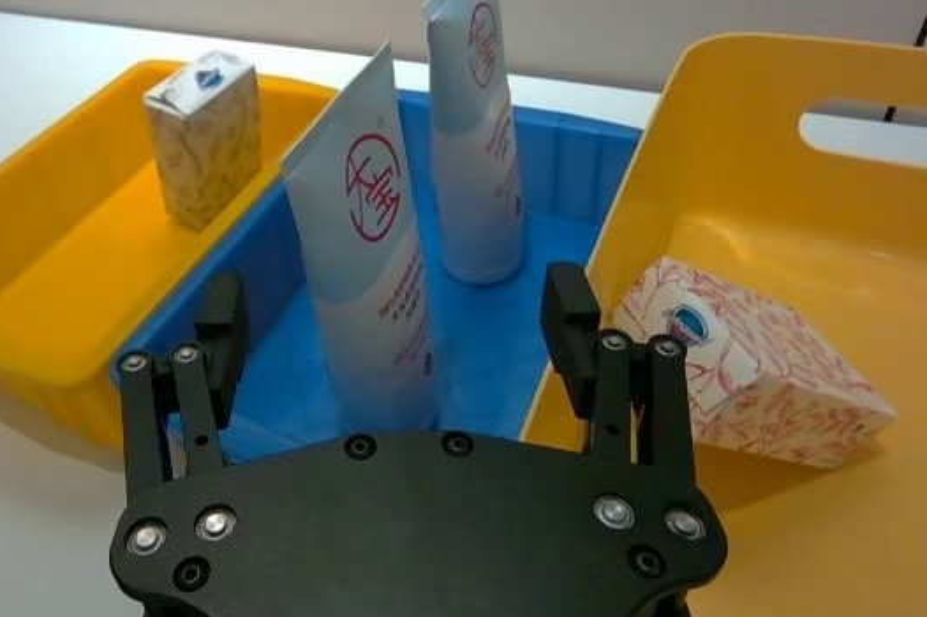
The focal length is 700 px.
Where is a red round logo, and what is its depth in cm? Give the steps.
Position in the image: (372, 171)
Opposite edges: (373, 133), (373, 240)
Apparent size = 240 − 133 = 107 px
Physical size ≈ 3.6 cm
Distance from the camera = focal length × physical size / apparent size = 700 × 3.6 / 107 = 23.6 cm
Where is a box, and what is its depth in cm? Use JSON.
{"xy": [772, 392], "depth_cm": 23.6}
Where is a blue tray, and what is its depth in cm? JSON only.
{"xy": [490, 348], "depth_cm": 34.8}
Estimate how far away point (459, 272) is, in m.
0.371
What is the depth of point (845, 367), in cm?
26.2
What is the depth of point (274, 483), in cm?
11.2
